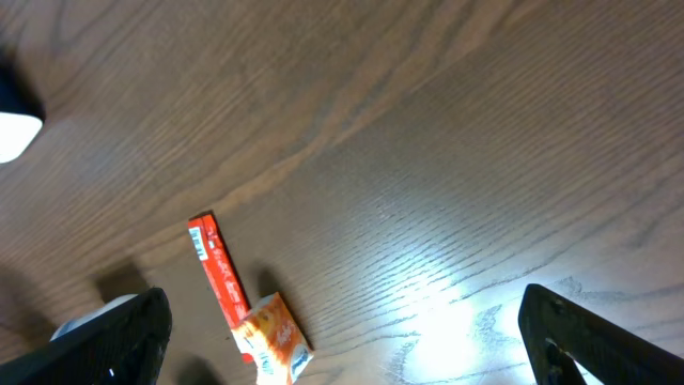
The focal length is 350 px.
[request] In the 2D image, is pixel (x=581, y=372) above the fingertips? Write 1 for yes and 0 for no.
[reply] 0
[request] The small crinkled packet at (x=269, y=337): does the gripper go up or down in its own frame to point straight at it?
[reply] down
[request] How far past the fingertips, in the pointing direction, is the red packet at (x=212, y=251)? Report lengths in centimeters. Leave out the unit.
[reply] 21.0
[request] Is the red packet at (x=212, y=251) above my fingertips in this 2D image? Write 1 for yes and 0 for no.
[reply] 1
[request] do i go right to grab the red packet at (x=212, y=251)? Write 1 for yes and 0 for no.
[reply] 0
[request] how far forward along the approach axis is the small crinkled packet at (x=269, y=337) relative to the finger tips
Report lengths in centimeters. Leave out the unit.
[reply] 14.5
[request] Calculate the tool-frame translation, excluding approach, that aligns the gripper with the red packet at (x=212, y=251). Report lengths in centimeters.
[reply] 12.5 left; 12.3 down
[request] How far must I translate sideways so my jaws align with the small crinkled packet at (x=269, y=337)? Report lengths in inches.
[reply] 2.4 left
